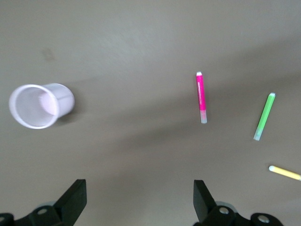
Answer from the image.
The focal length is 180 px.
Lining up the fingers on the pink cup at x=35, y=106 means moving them 255mm left and 60mm up.
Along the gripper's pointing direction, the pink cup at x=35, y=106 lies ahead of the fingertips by 252mm.
